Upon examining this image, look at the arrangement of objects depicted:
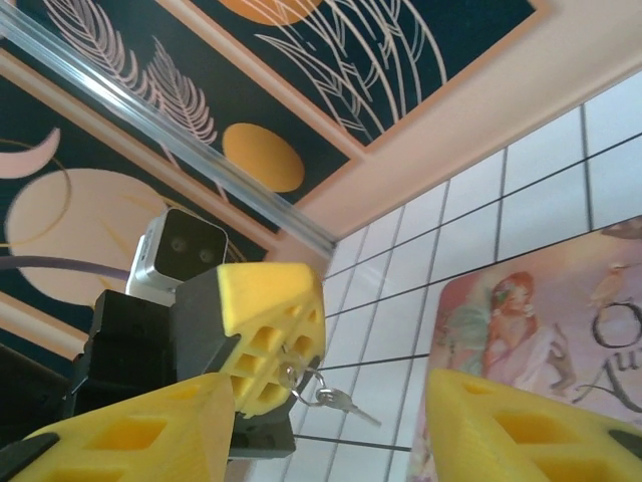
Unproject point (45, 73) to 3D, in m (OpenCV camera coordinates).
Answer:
(-0.494, -0.307, 0.704)

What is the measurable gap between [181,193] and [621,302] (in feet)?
2.387

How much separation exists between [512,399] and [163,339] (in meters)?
0.152

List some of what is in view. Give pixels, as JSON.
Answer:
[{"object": "key", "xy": [343, 403]}, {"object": "ring", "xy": [299, 378]}]

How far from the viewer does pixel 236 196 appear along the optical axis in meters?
0.840

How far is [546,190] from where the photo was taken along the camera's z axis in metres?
0.429

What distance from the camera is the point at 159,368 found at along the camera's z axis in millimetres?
170

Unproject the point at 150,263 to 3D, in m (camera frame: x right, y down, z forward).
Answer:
(-0.087, 0.009, 0.203)

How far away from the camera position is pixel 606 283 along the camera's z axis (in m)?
0.229

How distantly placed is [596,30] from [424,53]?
0.615 ft

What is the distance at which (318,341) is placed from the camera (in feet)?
0.540

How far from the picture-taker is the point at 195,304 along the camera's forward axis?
16.3cm

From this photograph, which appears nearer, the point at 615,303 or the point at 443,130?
the point at 615,303

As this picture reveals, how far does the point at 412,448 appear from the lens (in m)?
0.273

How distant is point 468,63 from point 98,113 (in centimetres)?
64.8

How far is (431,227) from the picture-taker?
0.577 m

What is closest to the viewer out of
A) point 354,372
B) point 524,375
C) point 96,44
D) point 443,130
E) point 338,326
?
point 524,375

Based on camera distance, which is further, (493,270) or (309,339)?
(493,270)
